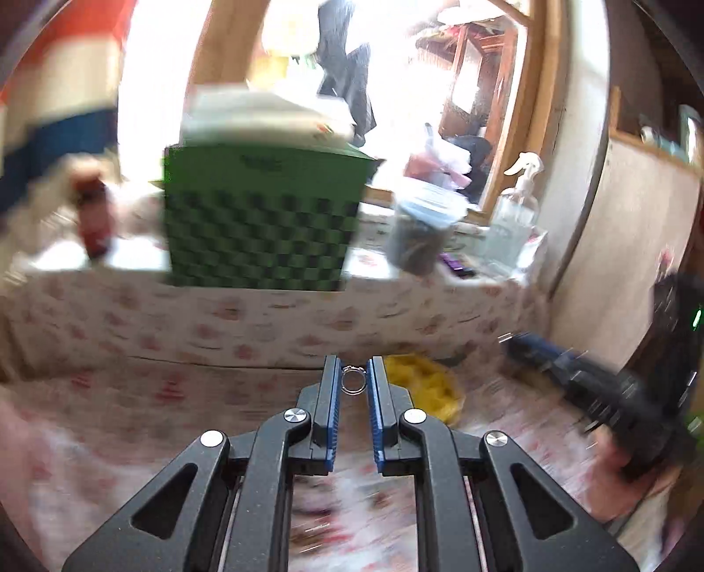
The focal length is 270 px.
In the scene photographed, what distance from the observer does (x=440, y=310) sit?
1.151 ft

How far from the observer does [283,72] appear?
0.461m

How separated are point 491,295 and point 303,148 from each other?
1.063ft

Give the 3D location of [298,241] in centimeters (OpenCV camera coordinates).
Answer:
(-4.4, -4.4, 22.1)

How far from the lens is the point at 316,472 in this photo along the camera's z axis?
0.064m

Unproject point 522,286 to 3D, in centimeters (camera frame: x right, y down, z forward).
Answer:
(28.2, -1.2, 37.7)

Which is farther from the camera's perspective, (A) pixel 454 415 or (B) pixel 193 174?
(A) pixel 454 415

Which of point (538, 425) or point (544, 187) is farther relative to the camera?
point (544, 187)

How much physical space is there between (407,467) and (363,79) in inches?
28.04

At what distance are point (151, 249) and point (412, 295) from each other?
1.052ft

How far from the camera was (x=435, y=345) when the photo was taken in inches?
15.43

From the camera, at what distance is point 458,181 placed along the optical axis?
0.478 metres

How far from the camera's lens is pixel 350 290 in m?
0.295

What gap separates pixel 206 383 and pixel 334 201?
0.854ft

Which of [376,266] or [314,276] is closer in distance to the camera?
[314,276]

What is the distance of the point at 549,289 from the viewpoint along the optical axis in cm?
40.6

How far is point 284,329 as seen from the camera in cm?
30.6
